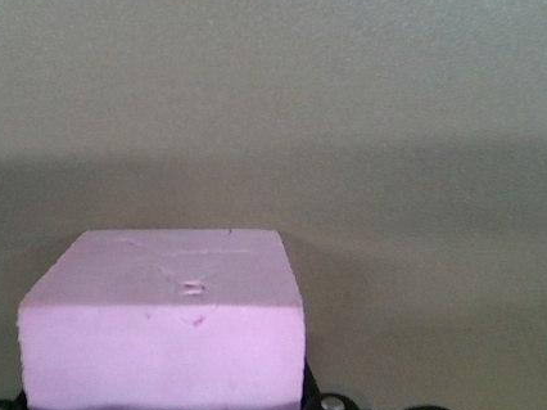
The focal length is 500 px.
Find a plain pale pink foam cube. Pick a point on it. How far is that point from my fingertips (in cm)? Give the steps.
Where the fingertips would meet: at (179, 352), depth ~ 16.4 cm
Plain pale pink foam cube: at (162, 336), depth ~ 10.7 cm
Ahead = object depth - fingertip depth = 10.7 - 16.4 = -5.7 cm
Right of the fingertips ~ 0.0 cm
Down from the fingertips ~ -2.4 cm
Straight-line distance = sqrt(ahead**2 + right**2 + down**2) = sqrt((-5.7)**2 + 0.0**2 + (-2.4)**2) = 6.2 cm
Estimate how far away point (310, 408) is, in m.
0.111
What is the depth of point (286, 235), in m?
0.166
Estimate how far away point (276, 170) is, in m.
0.161
